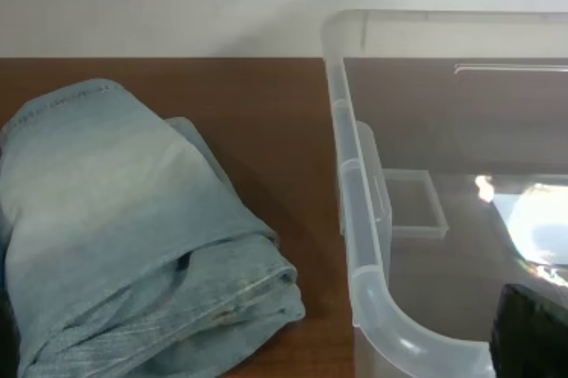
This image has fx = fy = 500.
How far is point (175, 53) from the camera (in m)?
0.627
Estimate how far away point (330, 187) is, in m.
0.404
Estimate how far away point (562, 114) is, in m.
0.371
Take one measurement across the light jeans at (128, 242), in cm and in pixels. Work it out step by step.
Physical span ≈ 14.9 cm
Endpoints: (6, 260), (263, 224)
Apparent span = sqrt((263 - 6)^2 + (260 - 224)^2) = 260 px
